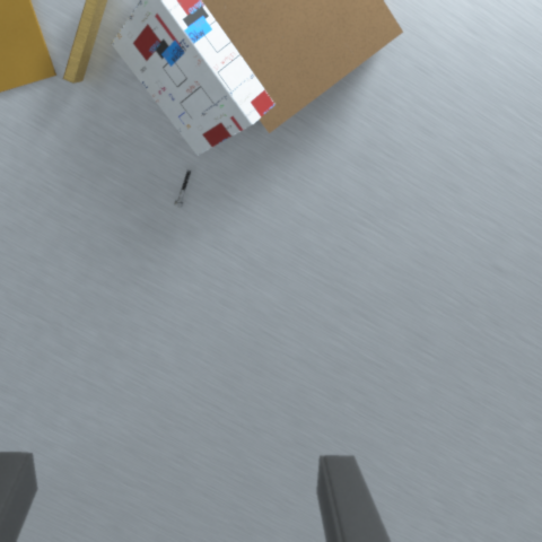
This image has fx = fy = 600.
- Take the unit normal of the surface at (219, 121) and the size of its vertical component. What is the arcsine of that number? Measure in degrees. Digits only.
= 37
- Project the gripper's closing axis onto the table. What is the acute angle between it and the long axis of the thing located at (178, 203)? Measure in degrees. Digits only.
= 72
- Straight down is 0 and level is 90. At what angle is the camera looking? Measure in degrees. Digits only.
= 21
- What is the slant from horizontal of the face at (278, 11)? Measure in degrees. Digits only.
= 0
